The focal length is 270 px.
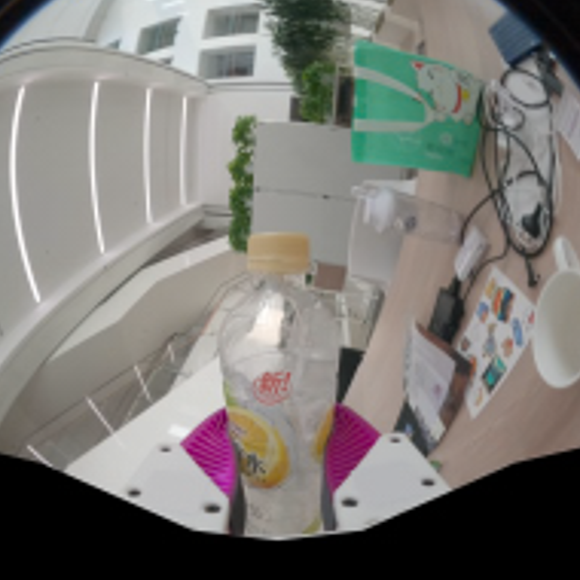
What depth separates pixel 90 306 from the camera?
15.904 ft

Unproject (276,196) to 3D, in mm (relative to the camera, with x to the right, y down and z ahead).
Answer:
(-147, -1048, 2881)

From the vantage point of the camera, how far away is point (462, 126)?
327mm

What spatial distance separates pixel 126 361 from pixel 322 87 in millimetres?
6448

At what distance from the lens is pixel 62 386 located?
12.072 feet

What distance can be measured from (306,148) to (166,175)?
6.696m

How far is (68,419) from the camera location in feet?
12.362

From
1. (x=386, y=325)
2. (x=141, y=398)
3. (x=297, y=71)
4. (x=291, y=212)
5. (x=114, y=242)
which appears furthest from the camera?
(x=114, y=242)

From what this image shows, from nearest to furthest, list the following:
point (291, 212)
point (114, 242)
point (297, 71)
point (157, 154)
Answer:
point (291, 212) < point (297, 71) < point (114, 242) < point (157, 154)

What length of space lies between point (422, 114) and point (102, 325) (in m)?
5.956

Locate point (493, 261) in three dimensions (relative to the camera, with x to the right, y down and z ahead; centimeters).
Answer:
(33.7, -5.1, 34.3)

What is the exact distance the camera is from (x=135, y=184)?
6092 millimetres

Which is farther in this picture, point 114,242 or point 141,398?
point 114,242

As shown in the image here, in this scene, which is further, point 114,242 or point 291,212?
point 114,242

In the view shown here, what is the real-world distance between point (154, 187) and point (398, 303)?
8.178 meters

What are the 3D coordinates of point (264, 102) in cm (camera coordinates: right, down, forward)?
(-74.2, -595.2, 687.6)

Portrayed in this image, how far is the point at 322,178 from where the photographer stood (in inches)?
105.65

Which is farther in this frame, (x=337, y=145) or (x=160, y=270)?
(x=160, y=270)

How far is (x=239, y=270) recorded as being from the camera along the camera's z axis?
8115 millimetres

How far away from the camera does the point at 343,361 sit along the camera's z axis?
5.547ft

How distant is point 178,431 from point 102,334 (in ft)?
9.865

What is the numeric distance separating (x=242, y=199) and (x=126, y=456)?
387.4 cm

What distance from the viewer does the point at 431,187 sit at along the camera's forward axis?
0.609 m
